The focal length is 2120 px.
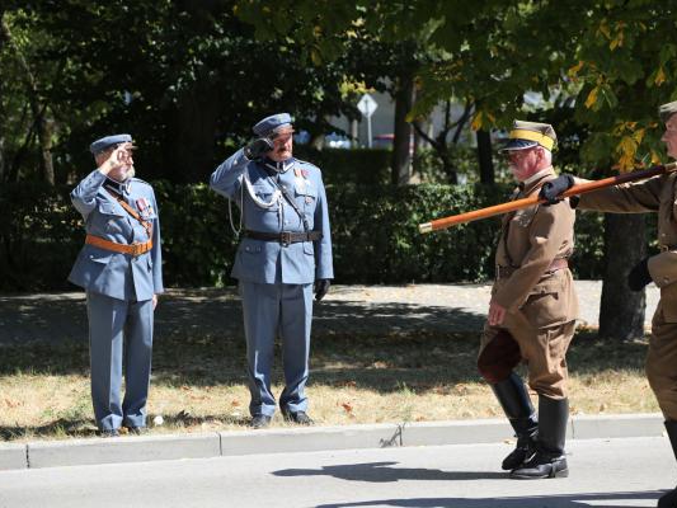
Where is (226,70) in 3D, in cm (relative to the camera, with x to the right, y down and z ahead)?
(-136, -224, 2588)

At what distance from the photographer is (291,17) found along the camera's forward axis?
19560 millimetres

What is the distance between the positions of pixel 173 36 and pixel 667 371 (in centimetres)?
1559

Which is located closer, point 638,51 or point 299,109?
point 638,51

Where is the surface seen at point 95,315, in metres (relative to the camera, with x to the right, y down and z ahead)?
(-1.56, 0.40, 13.61)

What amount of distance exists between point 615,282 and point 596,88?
4849 mm

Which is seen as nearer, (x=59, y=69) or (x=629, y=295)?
(x=629, y=295)

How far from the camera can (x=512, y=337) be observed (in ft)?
38.6

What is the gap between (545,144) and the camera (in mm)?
11513

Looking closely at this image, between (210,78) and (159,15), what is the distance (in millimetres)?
960

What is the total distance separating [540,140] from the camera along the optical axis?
11461 millimetres

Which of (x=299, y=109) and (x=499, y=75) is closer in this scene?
(x=499, y=75)

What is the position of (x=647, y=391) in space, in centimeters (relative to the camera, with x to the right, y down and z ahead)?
(233, 104, 1596)

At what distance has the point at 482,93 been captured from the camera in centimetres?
1807

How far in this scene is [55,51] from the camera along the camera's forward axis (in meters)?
29.0

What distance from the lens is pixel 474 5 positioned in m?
18.1

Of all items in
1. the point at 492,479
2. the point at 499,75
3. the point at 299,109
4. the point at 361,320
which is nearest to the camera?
the point at 492,479

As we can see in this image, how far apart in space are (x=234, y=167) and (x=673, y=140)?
438cm

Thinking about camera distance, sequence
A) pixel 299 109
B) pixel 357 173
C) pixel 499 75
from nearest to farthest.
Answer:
pixel 499 75, pixel 299 109, pixel 357 173

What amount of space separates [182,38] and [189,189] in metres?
3.28

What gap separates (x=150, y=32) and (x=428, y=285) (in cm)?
633

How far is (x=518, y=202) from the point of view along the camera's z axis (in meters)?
10.6

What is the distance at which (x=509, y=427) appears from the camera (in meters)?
13.9
